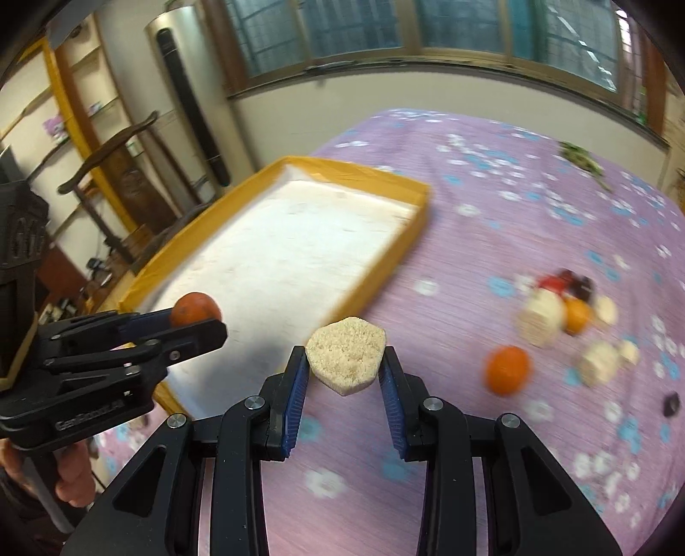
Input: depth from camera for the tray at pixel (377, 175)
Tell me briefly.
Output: Roughly 28.6 cm from the viewpoint.
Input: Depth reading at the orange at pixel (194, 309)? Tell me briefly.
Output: Depth: 13.3 cm.
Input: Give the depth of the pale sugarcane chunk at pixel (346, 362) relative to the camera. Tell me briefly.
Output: About 10.0 cm.
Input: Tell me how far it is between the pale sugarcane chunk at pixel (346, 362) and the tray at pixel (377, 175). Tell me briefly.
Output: 24.6 cm or so.
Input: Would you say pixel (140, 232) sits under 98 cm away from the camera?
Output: nope
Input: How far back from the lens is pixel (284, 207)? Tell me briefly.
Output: Approximately 33.3 cm.
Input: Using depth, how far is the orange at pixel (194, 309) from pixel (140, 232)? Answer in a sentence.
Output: That's roughly 188.6 cm.
